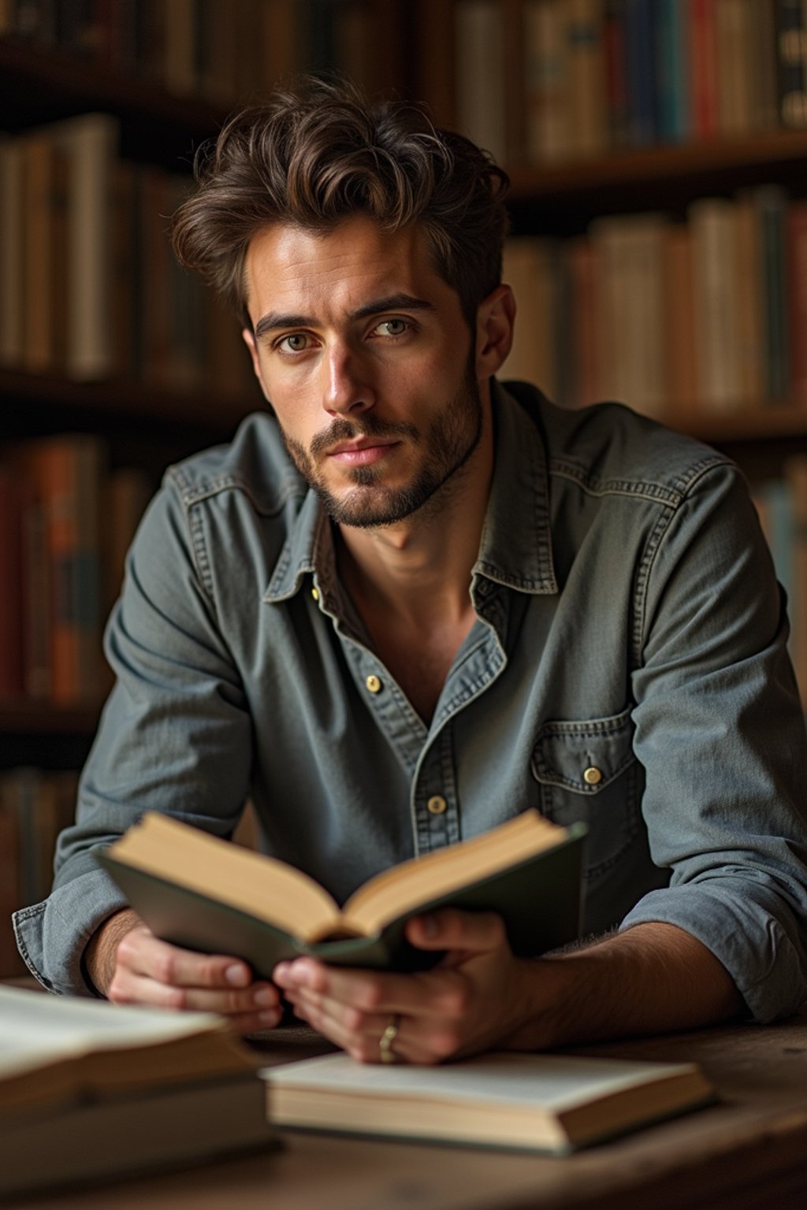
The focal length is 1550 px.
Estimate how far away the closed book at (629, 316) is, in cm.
245.1
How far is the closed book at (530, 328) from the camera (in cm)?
252.0
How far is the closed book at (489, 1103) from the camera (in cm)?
78.4
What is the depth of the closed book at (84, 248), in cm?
216.8
